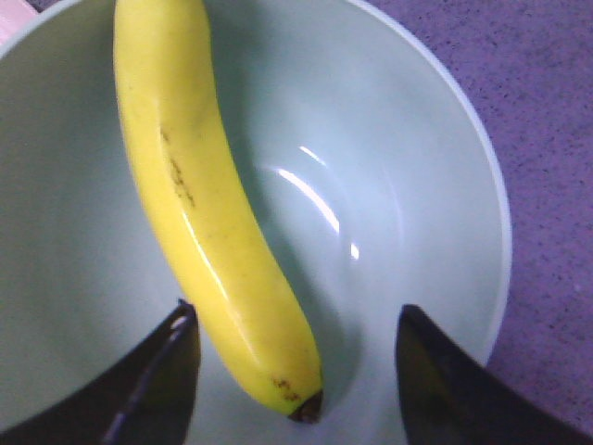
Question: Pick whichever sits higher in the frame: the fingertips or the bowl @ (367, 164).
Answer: the bowl @ (367, 164)

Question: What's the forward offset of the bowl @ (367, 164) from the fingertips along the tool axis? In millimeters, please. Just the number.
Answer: 119

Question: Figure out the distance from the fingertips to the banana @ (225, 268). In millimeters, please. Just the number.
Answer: 70

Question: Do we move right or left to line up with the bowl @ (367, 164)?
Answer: right

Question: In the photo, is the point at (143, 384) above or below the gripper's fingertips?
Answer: below

